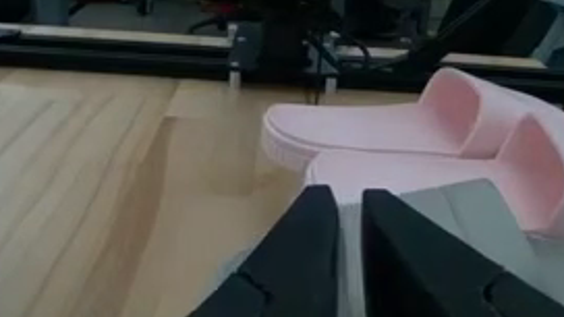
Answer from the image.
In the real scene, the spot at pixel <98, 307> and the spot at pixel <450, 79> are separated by 28.0cm, point to point.
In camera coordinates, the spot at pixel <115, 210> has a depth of 48.7cm.
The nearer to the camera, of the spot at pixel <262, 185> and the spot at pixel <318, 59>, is the spot at pixel <262, 185>.
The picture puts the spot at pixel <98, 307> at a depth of 38.8cm.
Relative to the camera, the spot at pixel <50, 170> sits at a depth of 53.6cm.
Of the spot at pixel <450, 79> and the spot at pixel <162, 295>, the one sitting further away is the spot at pixel <450, 79>.
